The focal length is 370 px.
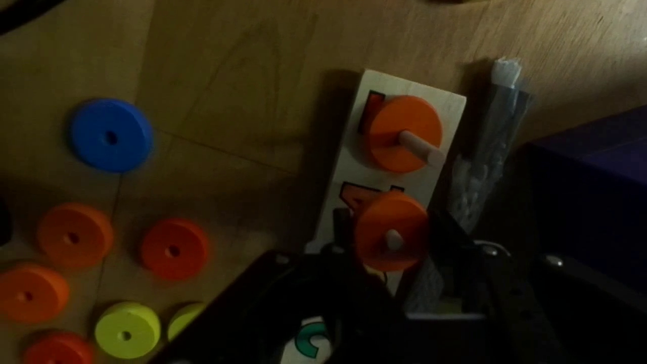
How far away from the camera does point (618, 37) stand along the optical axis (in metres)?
0.200

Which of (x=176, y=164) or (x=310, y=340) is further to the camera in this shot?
(x=310, y=340)

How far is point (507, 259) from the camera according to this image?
0.123 meters

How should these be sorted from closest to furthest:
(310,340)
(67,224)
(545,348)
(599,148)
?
1. (545,348)
2. (599,148)
3. (67,224)
4. (310,340)

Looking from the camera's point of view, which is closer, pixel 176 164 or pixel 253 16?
pixel 253 16

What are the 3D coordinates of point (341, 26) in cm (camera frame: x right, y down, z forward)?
(0.8, -8.0, 18.8)

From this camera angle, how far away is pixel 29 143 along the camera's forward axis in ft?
0.642

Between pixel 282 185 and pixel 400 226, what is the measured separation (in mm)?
80

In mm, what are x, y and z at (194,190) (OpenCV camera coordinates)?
(-74, 4, 211)

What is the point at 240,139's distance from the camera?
0.666 feet

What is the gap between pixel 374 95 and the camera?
186mm

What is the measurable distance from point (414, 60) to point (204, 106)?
0.114 meters

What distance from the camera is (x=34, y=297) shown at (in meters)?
0.215

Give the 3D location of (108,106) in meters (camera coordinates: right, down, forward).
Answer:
(-0.108, -0.038, 0.184)

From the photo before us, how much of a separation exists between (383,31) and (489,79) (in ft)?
0.210

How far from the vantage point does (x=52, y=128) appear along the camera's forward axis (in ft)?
0.637

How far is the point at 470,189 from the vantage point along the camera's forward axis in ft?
0.683

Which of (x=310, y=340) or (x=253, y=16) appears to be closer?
(x=253, y=16)

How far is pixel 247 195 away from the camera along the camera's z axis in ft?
0.702

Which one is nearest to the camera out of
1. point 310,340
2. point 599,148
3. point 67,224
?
point 599,148

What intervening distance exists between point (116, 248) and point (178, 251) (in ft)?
0.127

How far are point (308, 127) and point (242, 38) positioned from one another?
0.184ft

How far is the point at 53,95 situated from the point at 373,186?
0.564ft
